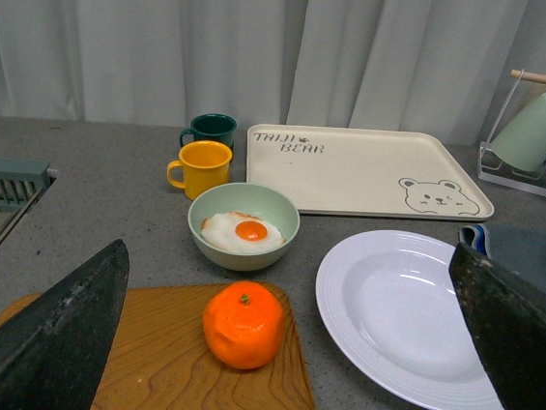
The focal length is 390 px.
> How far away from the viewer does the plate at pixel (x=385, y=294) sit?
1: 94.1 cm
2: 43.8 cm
2: 43.8 cm
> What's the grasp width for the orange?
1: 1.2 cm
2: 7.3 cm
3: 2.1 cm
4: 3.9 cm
2: 7.3 cm
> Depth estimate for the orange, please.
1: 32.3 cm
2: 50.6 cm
1: 32.3 cm
